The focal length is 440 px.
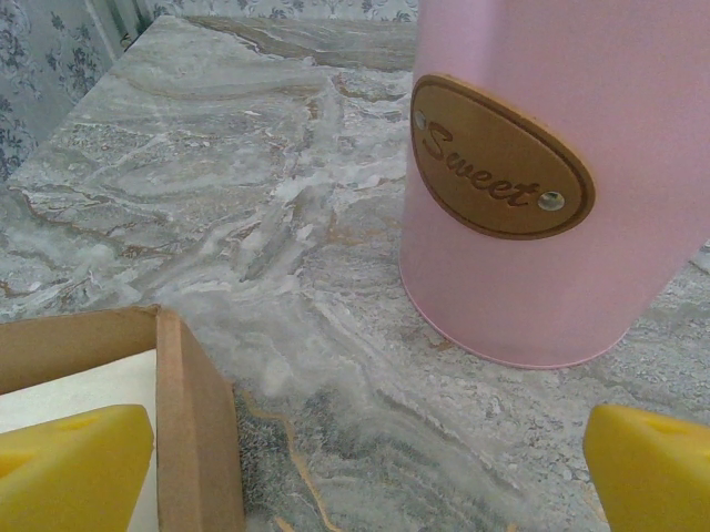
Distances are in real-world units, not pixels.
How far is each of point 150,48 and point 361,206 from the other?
0.248m

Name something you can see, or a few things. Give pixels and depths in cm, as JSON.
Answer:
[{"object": "cardboard box", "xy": [194, 432], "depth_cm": 10.6}, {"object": "pink tin", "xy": [544, 177], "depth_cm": 10.1}]

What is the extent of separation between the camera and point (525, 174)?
103mm

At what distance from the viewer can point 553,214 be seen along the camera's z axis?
0.107 m

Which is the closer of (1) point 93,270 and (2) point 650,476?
(2) point 650,476

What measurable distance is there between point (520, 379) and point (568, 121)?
107 mm

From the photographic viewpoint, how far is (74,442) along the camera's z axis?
72 millimetres

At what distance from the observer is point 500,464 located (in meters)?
0.147

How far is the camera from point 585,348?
0.159 meters

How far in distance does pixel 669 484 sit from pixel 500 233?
0.224ft

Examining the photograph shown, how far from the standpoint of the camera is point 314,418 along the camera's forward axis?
158 millimetres

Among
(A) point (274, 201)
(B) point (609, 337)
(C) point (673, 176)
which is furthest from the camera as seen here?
(A) point (274, 201)

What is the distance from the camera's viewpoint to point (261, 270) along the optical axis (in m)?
0.200

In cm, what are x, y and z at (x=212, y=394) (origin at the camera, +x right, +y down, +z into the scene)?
(-4.5, 3.9, 13.2)

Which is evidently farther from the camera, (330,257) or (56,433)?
(330,257)

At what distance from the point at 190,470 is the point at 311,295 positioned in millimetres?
99

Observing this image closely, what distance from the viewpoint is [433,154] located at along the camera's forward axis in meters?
0.124

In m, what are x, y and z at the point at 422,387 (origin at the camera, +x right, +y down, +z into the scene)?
(0.023, 0.046, 0.164)
